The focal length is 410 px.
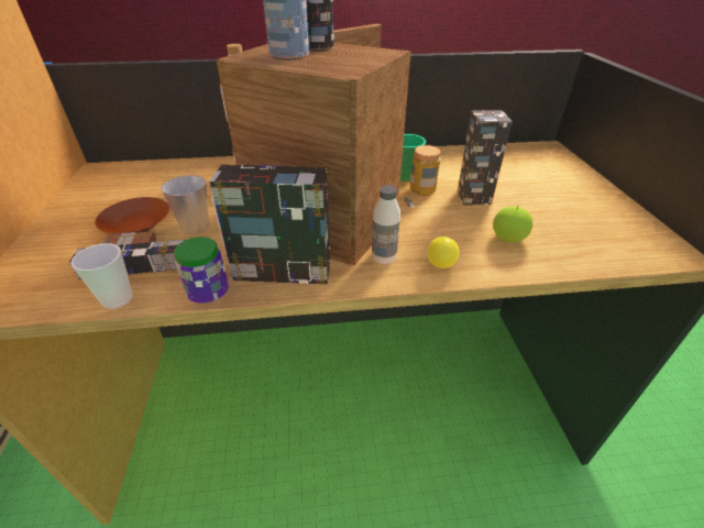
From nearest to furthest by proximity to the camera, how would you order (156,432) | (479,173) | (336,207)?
(336,207)
(479,173)
(156,432)

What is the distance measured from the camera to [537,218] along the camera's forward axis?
3.015 ft

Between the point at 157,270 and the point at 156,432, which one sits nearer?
the point at 157,270

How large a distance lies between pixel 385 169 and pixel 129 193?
651mm

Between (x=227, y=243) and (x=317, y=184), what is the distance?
19.9 cm

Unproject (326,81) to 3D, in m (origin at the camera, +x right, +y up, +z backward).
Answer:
(-0.038, 0.265, -0.597)

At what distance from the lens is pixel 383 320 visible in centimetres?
172.7

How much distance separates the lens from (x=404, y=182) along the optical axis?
1.05 metres

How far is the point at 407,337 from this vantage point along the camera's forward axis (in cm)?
165.7

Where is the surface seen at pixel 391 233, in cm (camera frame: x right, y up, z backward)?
(7.1, 5.5, -74.9)

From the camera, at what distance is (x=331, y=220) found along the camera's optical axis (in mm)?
746

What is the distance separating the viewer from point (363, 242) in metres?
0.79

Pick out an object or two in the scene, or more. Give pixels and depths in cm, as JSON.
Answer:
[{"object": "ball", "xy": [442, 252], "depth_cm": 74.3}, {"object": "plate", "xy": [132, 216], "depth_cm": 91.7}, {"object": "jar", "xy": [425, 169], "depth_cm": 94.8}, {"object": "bottle", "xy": [385, 227], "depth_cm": 73.9}]

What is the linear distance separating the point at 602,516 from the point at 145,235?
54.63 inches

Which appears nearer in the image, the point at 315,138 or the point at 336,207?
the point at 315,138

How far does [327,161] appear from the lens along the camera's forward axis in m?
0.68

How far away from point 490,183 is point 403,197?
0.657ft

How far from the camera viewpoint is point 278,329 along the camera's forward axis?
66.47 inches
